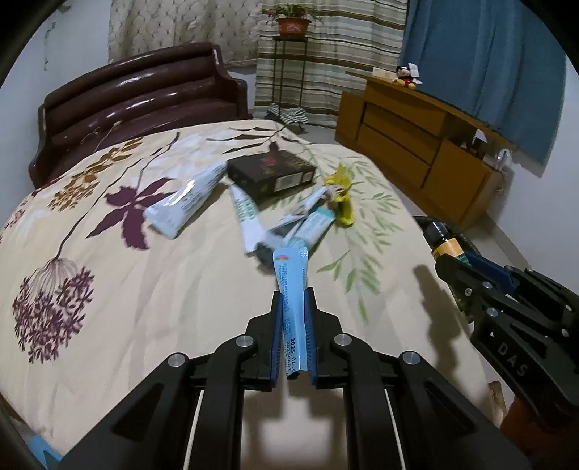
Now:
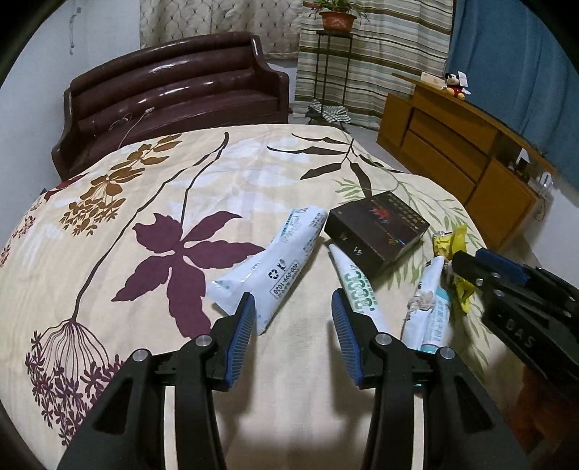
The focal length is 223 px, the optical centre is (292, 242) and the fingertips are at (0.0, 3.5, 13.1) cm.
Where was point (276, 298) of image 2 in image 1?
[185, 213]
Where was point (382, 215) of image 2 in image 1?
[269, 161]
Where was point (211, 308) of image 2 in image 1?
[147, 228]
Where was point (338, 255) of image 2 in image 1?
[234, 189]
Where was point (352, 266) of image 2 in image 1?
[243, 195]
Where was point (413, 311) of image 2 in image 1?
[286, 216]
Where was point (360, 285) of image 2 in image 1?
[246, 204]
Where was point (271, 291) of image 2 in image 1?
[181, 208]
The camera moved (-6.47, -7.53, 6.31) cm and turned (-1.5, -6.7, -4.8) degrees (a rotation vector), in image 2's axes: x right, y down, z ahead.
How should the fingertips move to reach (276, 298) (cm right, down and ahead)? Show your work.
In image 1: (185, 213)
Lens distortion: small
With the camera's turn undone = (185, 213) rotated by (1.5, 6.7, 4.8) degrees = (218, 201)
Disparity in y = 201 - 298 = -97 px
Pixels from centre = 201 - 242 = -41 px
Depth = (focal length * move down - pixels from centre * move ahead) / disparity = (223 * (-7.53) - (-41) * 6.31) / (-97) = (-1679.19 - (-258.71)) / (-97) = -1420.48 / (-97) = 14.6 cm
Right of the camera = (x - centre x) * depth / focal length = (276 - 292) * 14.6 / 223 = -1.0 cm
Down from the camera = (y - centre y) * depth / focal length = (298 - 242) * 14.6 / 223 = 3.7 cm
From the fingertips = (right, down, depth) - fingertips = (-1.0, 3.7, 14.6) - (0.0, 3.5, 13.1) = (-1.0, 0.2, 1.5) cm
Between the fingers? maybe
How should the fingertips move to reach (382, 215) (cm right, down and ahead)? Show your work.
In image 1: (269, 161)
Lens distortion: too large to triangulate
Depth ≈ 17.2 cm
Right of the camera ≈ 7.4 cm
Down from the camera ≈ -2.3 cm
From the fingertips = (right, down, depth) - fingertips = (7.4, -2.3, 17.2) - (0.0, 3.5, 13.1) = (7.4, -5.8, 4.1) cm
Between the fingers? no
